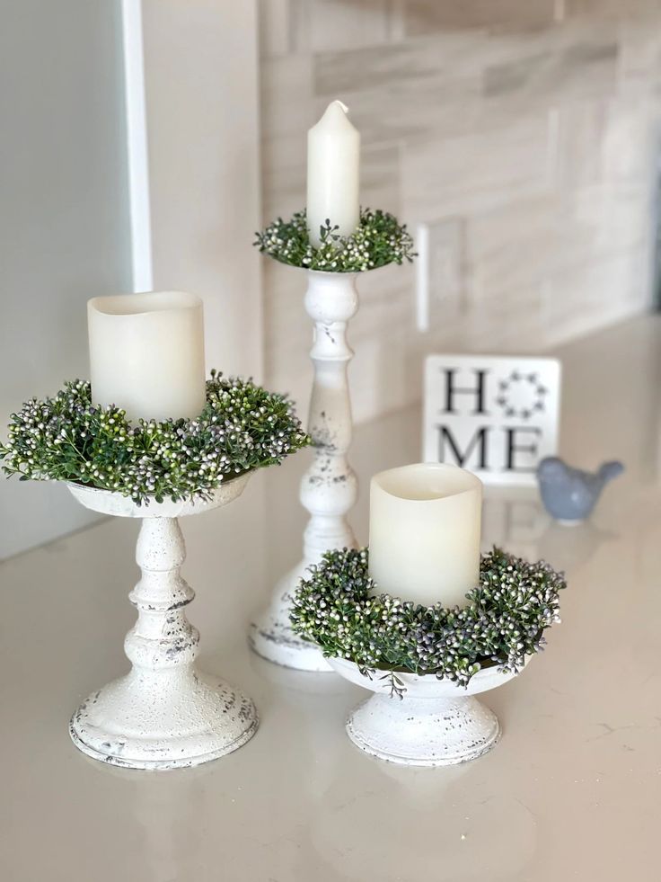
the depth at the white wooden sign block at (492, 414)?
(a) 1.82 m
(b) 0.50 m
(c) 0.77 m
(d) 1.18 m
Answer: a
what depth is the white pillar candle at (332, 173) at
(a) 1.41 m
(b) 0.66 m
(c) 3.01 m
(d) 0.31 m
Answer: a
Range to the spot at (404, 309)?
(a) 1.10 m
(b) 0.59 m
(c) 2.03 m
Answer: c
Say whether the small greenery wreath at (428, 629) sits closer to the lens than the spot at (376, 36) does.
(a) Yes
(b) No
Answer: a
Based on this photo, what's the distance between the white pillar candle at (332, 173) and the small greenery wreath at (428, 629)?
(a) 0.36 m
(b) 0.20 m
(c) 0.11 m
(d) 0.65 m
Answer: a
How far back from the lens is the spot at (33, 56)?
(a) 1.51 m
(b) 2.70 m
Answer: a
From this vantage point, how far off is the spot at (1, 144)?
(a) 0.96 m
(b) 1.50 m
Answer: b
